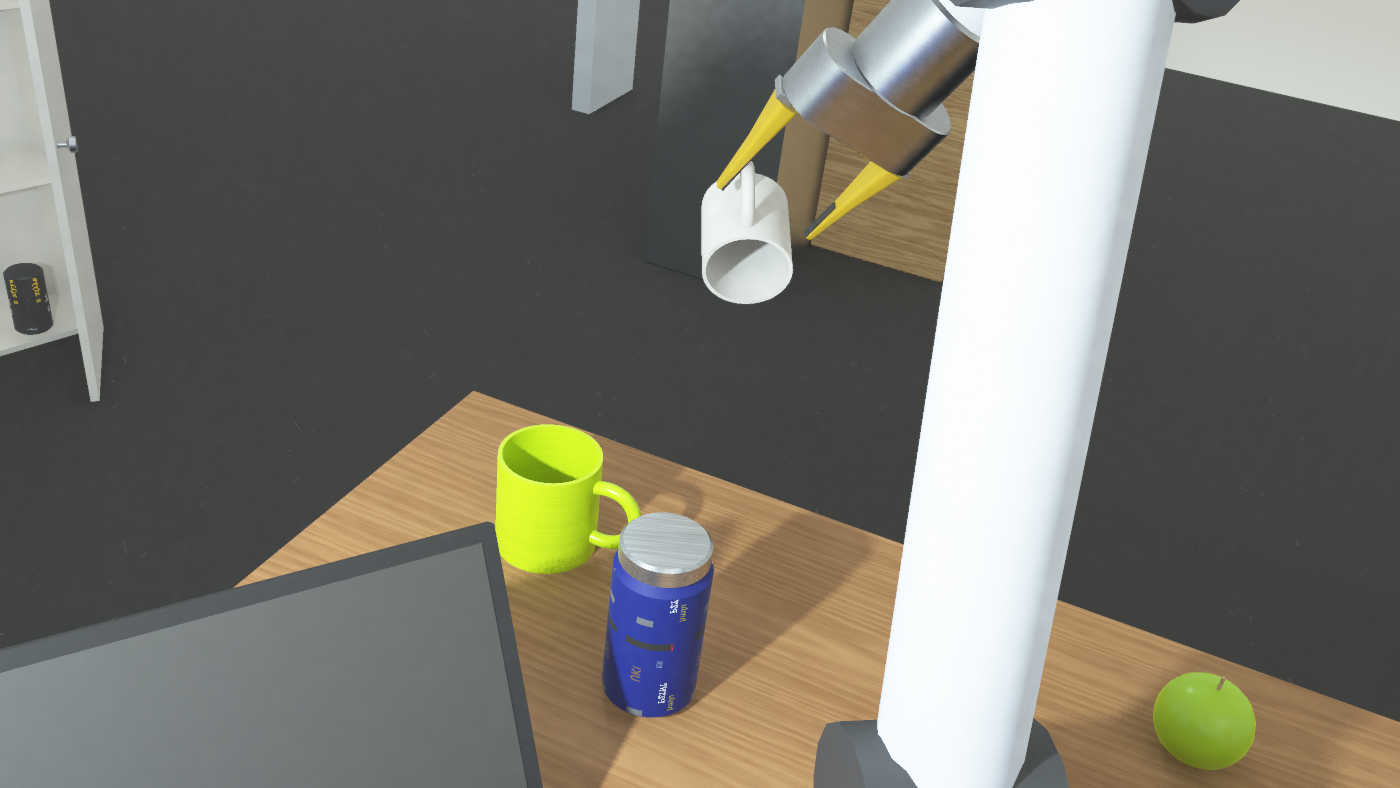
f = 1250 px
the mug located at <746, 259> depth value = 40 inches
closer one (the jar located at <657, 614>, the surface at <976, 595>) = the surface at <976, 595>
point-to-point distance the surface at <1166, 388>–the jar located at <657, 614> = 87 inches
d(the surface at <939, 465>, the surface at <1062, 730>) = 15 inches
